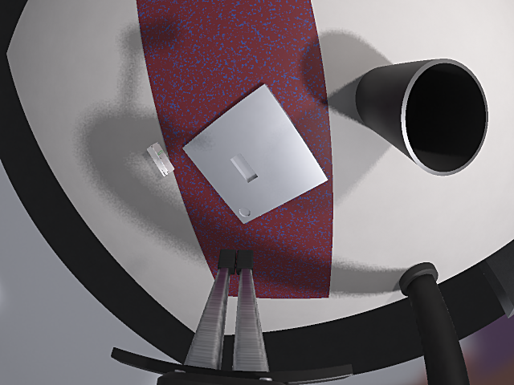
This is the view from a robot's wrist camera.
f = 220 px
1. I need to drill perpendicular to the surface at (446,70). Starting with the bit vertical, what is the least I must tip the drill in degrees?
around 90 degrees
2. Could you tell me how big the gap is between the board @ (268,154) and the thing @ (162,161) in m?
around 0.04 m
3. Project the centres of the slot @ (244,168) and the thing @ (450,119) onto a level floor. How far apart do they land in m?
around 0.22 m
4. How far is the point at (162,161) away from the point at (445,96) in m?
around 0.38 m
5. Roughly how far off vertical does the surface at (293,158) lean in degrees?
around 90 degrees
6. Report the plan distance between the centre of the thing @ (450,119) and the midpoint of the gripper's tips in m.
around 0.18 m
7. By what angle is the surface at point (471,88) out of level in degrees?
around 90 degrees
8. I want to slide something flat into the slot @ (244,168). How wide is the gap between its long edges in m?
around 0.02 m
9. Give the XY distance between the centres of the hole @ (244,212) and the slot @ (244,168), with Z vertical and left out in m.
around 0.07 m
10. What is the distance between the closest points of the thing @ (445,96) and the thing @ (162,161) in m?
around 0.29 m
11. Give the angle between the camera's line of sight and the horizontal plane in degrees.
around 60 degrees
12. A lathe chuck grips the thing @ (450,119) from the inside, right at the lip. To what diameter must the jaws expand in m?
around 0.09 m
